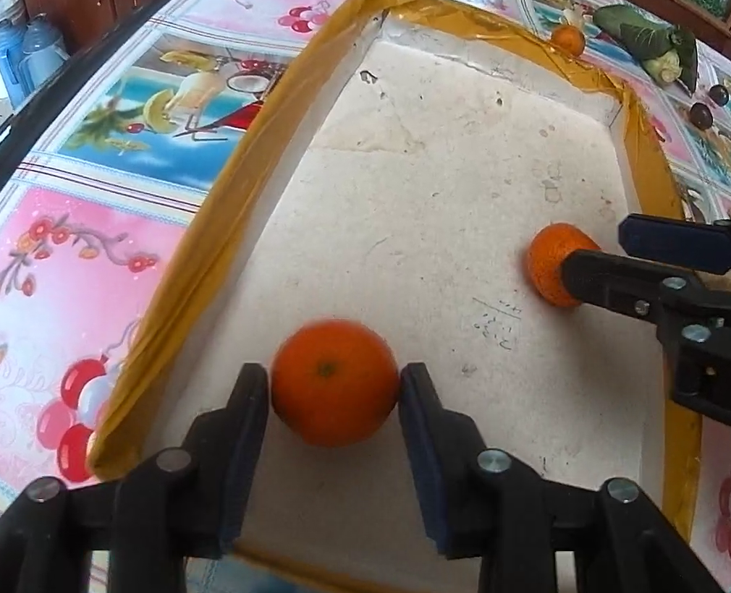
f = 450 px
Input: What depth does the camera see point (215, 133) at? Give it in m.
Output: Close to 0.206 meters.
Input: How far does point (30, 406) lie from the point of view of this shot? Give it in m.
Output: Roughly 0.124 meters from the viewpoint.
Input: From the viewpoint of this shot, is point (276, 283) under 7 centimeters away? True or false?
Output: false
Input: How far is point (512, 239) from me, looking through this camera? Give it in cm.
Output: Estimated at 19.9 centimeters.
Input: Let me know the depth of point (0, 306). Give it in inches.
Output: Maybe 5.5 inches.
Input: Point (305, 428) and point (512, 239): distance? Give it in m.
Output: Roughly 0.136 meters.
